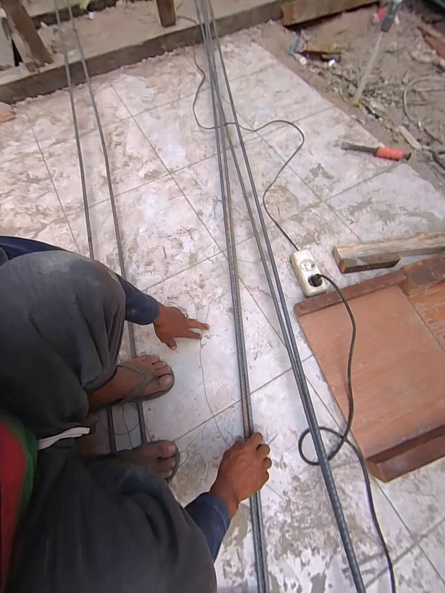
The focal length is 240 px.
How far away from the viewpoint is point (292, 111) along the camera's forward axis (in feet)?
3.424

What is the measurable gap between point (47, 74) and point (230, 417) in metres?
1.655

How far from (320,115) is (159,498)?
1.338 meters

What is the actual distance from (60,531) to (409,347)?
75.5 cm

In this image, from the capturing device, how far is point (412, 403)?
57.3 centimetres

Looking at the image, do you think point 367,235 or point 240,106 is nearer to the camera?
point 367,235

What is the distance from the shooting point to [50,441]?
340 millimetres

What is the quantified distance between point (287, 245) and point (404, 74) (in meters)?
1.288

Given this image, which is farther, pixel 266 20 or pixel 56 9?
pixel 56 9

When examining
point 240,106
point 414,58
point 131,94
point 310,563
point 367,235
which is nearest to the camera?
point 310,563

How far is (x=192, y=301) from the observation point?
2.312 feet

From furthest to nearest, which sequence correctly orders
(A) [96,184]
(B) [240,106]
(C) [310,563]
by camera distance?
1. (B) [240,106]
2. (A) [96,184]
3. (C) [310,563]

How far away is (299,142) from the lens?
3.144 ft

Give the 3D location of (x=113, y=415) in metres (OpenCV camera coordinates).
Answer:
(-0.262, 0.286, 0.580)

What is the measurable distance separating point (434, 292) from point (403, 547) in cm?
59.6

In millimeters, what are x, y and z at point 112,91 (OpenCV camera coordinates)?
(-532, -991, 1167)

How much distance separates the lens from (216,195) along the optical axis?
853 millimetres

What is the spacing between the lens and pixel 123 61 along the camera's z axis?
1.211 meters

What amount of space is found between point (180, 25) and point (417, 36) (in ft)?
4.324

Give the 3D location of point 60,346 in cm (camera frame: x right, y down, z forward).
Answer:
(-15.8, 4.9, 23.6)

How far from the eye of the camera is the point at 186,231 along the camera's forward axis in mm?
803

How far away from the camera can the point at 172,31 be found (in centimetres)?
121.1

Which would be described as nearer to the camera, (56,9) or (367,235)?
(367,235)
